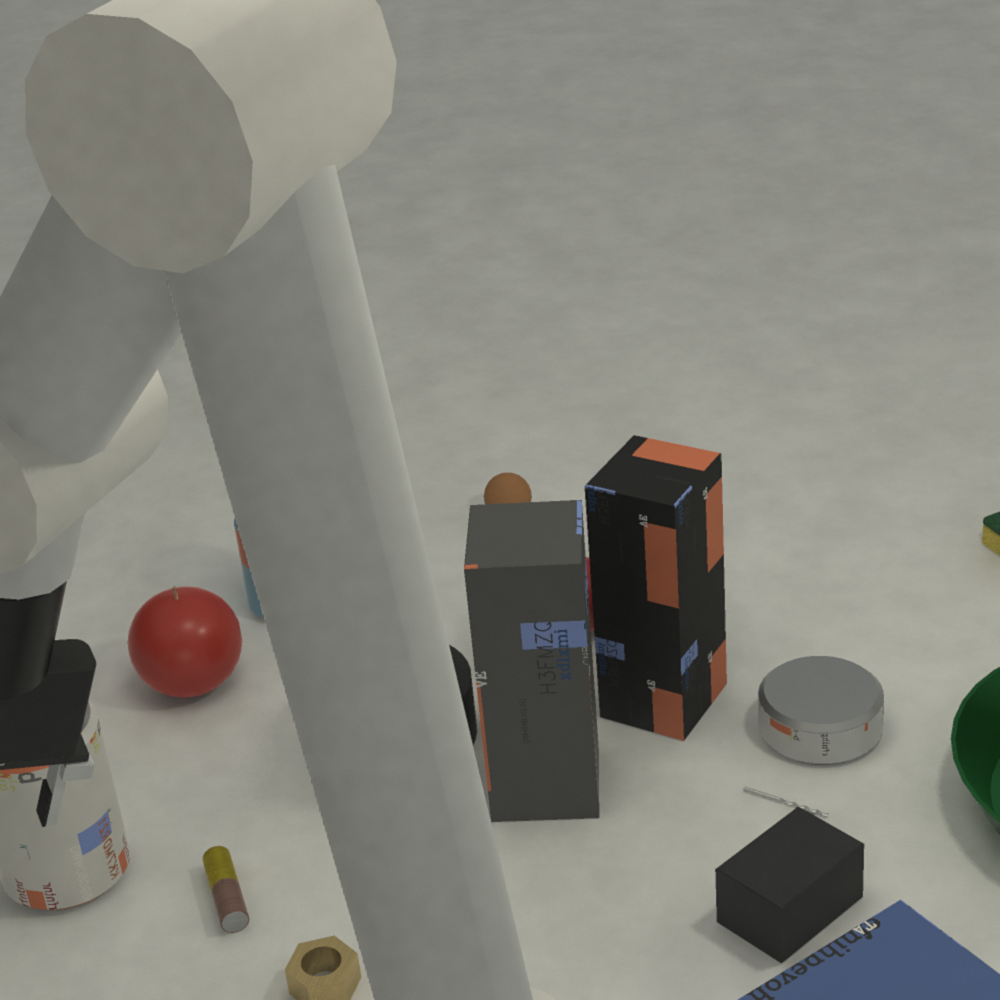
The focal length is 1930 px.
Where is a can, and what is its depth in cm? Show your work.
Location: (821, 710)
Endpoints: (758, 710), (883, 710)
Span in the image = 883 - 758 = 125 px
Real span ~ 8.3 cm
Depth = focal length * real span / span in the image = 1930 * 8.3 / 125 = 128.2 cm
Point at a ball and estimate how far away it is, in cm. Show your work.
Location: (507, 489)
Endpoints: (485, 488), (529, 488)
Span in the image = 529 - 485 = 44 px
Real span ~ 3.6 cm
Depth = focal length * real span / span in the image = 1930 * 3.6 / 44 = 157.9 cm
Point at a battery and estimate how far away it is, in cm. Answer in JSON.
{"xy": [225, 889], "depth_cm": 121.7}
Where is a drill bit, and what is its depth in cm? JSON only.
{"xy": [782, 801], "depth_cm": 127.0}
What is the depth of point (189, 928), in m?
1.22
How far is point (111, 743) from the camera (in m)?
1.39
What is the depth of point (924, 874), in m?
1.20
